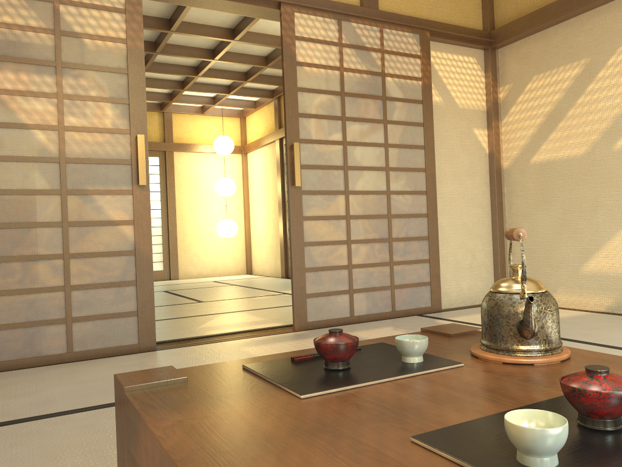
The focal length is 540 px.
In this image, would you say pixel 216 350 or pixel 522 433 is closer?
pixel 522 433

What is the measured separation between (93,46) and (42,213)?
1.01 m

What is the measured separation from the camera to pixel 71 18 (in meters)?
3.08

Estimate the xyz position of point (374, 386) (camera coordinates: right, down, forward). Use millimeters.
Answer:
(123, 297, 1047)

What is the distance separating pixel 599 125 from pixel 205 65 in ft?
15.9

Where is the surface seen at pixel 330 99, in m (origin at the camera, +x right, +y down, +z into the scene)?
(0.14, -0.97, 3.89)

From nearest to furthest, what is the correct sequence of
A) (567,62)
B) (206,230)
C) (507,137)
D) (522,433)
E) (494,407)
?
(522,433), (494,407), (567,62), (507,137), (206,230)

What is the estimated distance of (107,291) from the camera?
10.3 feet

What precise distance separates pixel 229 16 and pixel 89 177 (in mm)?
3363

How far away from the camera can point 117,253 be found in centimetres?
316

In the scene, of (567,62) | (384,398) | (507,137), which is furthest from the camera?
(507,137)

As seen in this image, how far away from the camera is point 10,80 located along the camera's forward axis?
115 inches

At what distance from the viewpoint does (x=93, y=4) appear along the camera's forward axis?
3.14m

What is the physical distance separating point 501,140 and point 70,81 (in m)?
3.48

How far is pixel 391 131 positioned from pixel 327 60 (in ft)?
2.39

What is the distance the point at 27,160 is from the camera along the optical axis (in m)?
2.95

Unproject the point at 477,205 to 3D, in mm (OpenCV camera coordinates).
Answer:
(1450, -240, 4685)

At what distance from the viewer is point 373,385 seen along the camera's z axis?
1.06 meters

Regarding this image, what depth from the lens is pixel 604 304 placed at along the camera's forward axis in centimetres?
397

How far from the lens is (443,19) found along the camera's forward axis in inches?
179

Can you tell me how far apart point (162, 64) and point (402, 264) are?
186 inches

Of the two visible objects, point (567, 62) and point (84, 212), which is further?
point (567, 62)

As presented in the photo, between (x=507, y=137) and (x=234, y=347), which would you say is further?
(x=507, y=137)
